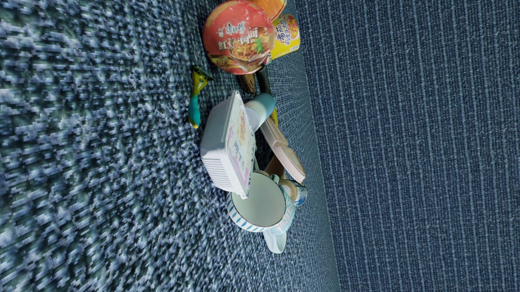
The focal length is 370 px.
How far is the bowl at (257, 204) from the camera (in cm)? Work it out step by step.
Edges: (235, 223), (278, 185)
True size across the line of sight ~ 11.0 cm
Apparent size = sqrt((278 - 235)**2 + (223 - 185)**2) = 57 px
Distance from the camera = focal length * true size / apparent size = 370 * 11.0 / 57 = 71.4 cm
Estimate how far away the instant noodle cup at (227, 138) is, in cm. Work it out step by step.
Edges: (234, 90), (224, 190)
True size across the line of sight ~ 18.3 cm
Apparent size = sqrt((234 - 224)**2 + (190 - 90)**2) = 100 px
Distance from the camera = focal length * true size / apparent size = 370 * 18.3 / 100 = 67.7 cm
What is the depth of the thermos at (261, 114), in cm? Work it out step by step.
Edges: (274, 98), (250, 124)
True size across the line of sight ~ 8.7 cm
Apparent size = sqrt((274 - 250)**2 + (124 - 98)**2) = 35 px
Distance from the camera = focal length * true size / apparent size = 370 * 8.7 / 35 = 92.0 cm
